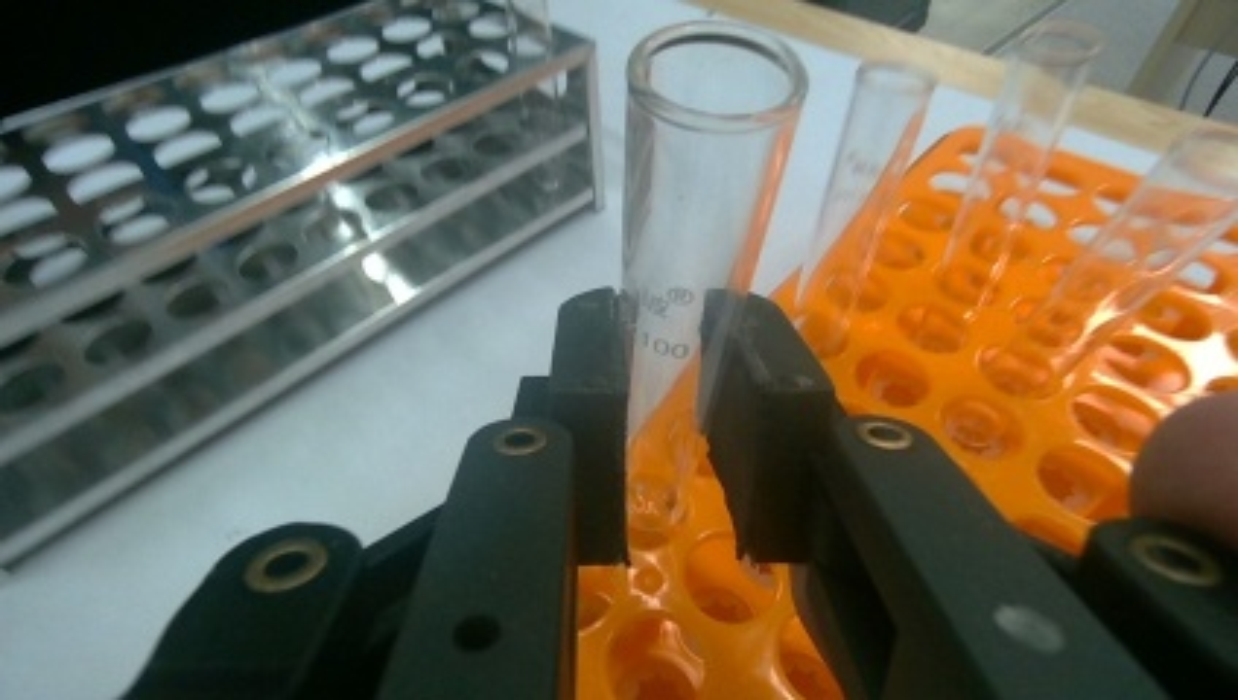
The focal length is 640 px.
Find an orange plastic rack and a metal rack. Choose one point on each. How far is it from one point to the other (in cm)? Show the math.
Orange plastic rack: at (684, 619), depth ≈ 12.0 cm
Metal rack: at (255, 196), depth ≈ 17.4 cm
Difference across the image ≈ 14.6 cm
Depth difference = 17.4 - 12.0 = 5.4 cm
Total distance = √(difference across the image² + depth difference²) = √(14.6² + 5.4²) = 15.6 cm
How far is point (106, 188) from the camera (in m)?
0.177
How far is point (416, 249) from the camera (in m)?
0.231
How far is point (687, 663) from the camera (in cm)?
11.6
